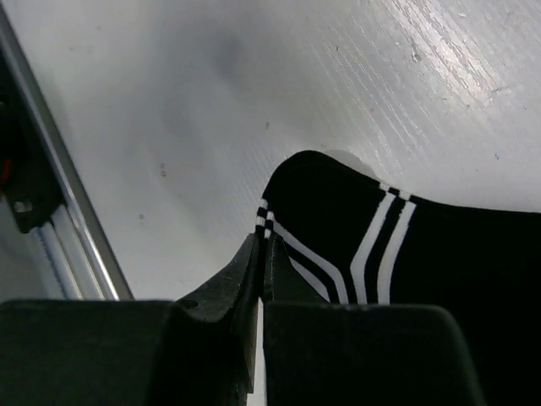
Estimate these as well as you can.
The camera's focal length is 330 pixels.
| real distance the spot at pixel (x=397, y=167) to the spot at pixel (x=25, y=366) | 144 mm |
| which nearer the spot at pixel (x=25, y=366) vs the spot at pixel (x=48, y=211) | the spot at pixel (x=25, y=366) |
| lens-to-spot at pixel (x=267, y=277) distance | 94 mm |
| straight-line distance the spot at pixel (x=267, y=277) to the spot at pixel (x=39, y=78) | 304 mm |
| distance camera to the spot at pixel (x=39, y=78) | 283 mm |
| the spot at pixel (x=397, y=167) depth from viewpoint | 148 mm |
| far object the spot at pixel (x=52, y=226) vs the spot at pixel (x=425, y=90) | the spot at pixel (x=52, y=226) |
